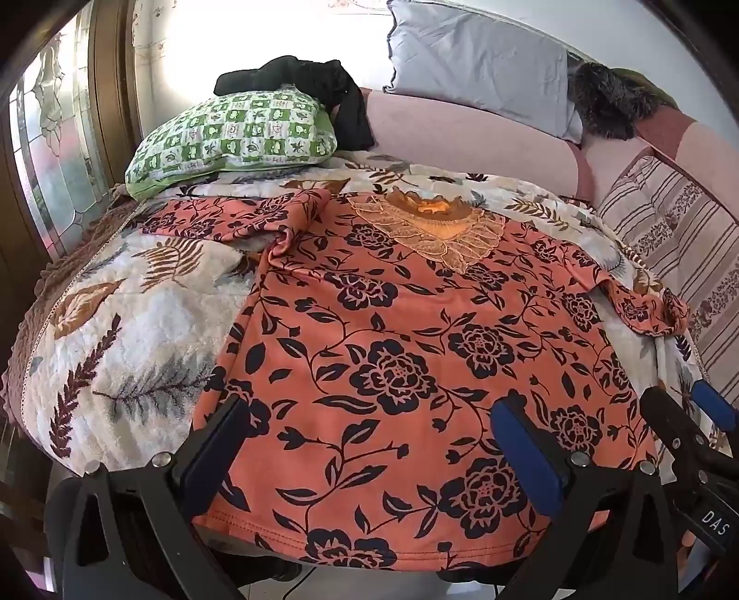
The distance from the camera to pixel (361, 273) comes out to 0.340 m.
As the crow flies, the black garment at (305, 79) to the green checked pillow at (231, 134) is 0.262 m.
A straight line from the orange shirt at (393, 333) to pixel (541, 411) would be 0.166 m long.
In camera coordinates, the orange shirt at (393, 333) has a depth of 0.273 m.
Comparing the black garment at (305, 79) with pixel (520, 370), the object at greater depth is the black garment at (305, 79).
